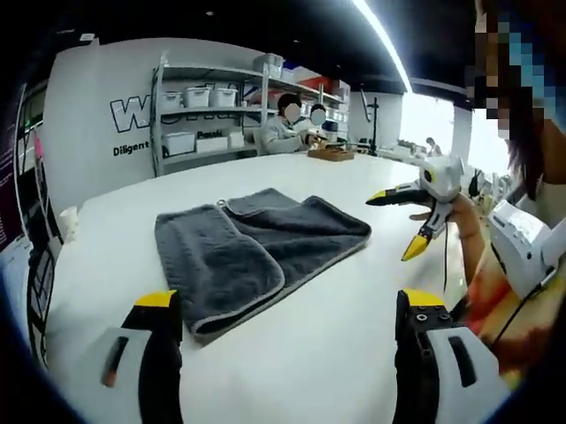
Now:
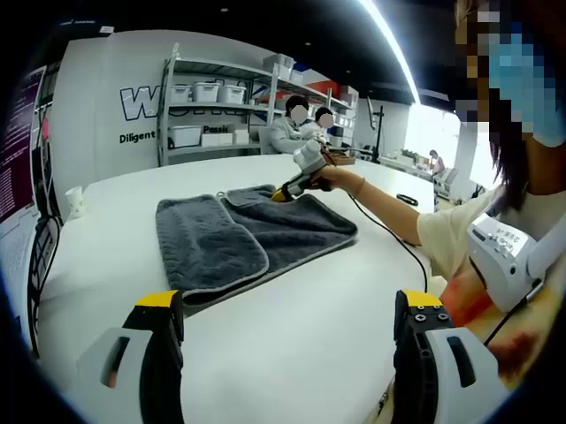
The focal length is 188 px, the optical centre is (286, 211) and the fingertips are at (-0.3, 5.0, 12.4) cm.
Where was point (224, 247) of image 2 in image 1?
[233, 263]
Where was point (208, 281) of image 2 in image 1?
[221, 306]
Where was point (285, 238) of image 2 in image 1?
[296, 246]
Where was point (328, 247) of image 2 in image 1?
[343, 252]
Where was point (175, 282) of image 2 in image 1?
[185, 310]
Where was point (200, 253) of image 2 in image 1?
[208, 273]
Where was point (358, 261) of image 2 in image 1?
[375, 264]
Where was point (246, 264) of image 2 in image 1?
[260, 281]
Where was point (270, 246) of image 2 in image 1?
[282, 257]
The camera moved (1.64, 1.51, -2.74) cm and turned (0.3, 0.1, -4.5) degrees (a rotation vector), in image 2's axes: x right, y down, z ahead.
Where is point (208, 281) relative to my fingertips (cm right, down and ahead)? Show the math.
Same point in image 1: (221, 306)
Lens distortion: too large to triangulate
Estimated depth ≈ 22.5 cm
Right of the camera ≈ -10.6 cm
Down from the camera ≈ 9.5 cm
Offset = (right, down, depth) − fingertips = (-10.6, 9.5, 22.5) − (-0.3, 5.0, 12.4) = (-10.3, 4.5, 10.1) cm
Between the fingers? no
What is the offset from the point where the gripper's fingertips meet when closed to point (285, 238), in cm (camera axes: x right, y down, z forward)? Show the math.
Same point in image 1: (296, 246)
Lens distortion: too large to triangulate
Estimated depth ≈ 35.6 cm
Right of the camera = (x − centre x) × depth / focal length = (285 − 286) × 35.6 / 188 = -0.2 cm
Down from the camera = (y − centre y) × depth / focal length = (238 − 211) × 35.6 / 188 = 5.1 cm
Offset = (right, down, depth) − fingertips = (-0.2, 5.1, 35.6) − (-0.3, 5.0, 12.4) = (0.1, 0.1, 23.2) cm
Between the fingers? no
